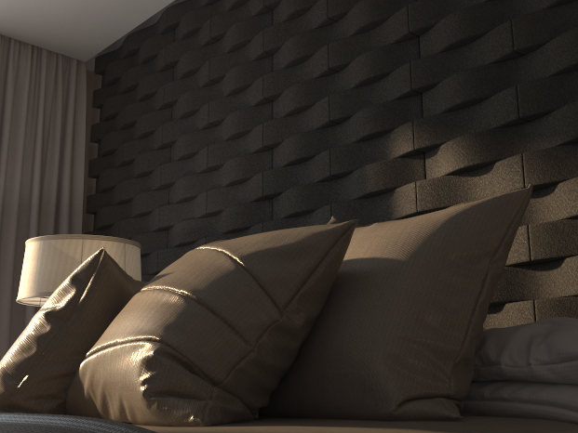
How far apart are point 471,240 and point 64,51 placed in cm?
344

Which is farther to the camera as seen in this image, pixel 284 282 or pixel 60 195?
pixel 60 195

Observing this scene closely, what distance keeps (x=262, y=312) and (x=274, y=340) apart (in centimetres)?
6

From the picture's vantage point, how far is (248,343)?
158 centimetres

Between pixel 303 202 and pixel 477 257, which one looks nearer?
pixel 477 257

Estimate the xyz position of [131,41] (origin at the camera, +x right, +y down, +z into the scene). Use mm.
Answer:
(-818, -915, 4265)

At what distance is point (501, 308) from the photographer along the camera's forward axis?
2.24m

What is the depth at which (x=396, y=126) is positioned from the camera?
2639mm

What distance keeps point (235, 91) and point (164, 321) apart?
78.4 inches

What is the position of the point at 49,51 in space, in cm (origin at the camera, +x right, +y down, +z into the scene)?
(-132, -92, 456)

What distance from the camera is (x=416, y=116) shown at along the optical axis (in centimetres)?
260

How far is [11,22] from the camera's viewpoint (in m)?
4.18

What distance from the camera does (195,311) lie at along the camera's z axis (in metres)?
1.59

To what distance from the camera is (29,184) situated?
438 centimetres

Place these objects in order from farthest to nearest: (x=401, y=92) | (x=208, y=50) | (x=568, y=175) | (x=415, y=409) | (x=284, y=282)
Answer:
(x=208, y=50)
(x=401, y=92)
(x=568, y=175)
(x=284, y=282)
(x=415, y=409)

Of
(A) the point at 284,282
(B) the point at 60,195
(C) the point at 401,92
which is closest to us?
(A) the point at 284,282

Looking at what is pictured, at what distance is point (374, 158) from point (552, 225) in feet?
2.51

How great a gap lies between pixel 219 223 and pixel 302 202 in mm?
599

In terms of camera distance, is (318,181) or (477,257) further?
(318,181)

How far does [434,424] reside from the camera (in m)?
1.40

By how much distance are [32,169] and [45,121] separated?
276 mm

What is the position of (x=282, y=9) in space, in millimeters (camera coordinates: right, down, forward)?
(-25, -827, 3234)

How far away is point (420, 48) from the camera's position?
263 centimetres
